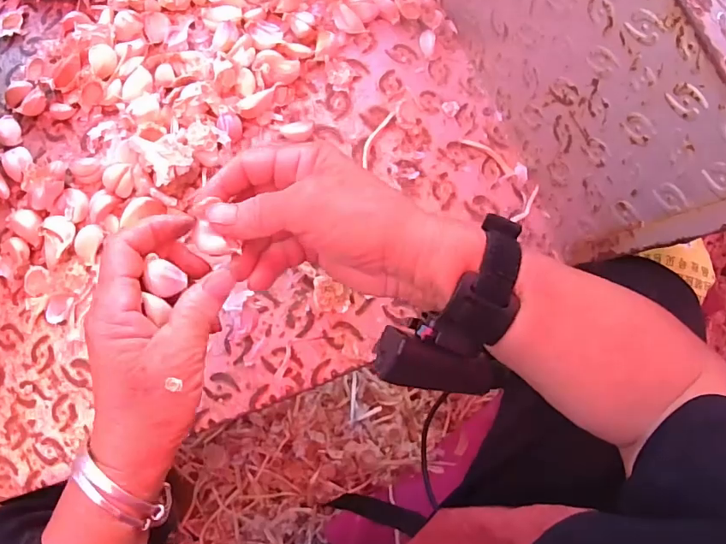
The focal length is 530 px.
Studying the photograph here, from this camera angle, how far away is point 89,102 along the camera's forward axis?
0.369 metres

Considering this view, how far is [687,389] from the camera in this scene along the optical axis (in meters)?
0.250

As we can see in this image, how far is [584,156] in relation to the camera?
0.366 meters

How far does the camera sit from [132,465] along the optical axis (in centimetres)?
21.7

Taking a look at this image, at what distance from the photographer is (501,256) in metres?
0.270

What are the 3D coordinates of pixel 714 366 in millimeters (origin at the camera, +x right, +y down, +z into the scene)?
(205, 47, 249)

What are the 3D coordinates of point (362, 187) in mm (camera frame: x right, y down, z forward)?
(0, -41, 259)

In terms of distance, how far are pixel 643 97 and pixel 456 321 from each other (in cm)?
19.1

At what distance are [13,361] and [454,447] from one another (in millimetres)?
564

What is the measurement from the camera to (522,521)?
0.843 ft

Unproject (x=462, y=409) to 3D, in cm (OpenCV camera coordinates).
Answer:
(15.1, 19.5, 74.6)

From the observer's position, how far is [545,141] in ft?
1.319

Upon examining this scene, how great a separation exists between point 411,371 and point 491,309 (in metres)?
0.060

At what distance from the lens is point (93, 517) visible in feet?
0.671

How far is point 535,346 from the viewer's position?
0.269 metres
